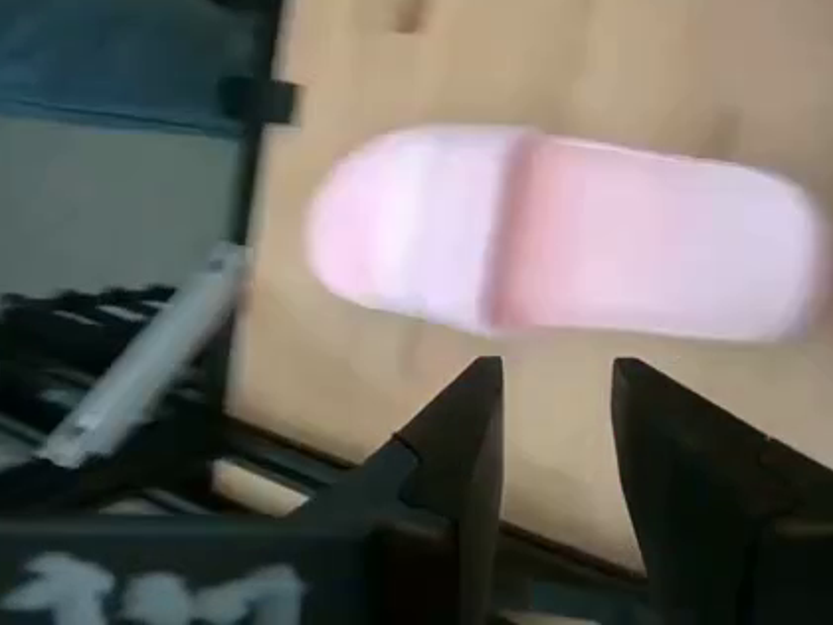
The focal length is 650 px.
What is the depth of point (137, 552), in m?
0.035
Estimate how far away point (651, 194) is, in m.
0.287
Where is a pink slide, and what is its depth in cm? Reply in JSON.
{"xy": [497, 230], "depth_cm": 28.0}
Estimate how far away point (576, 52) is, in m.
0.321
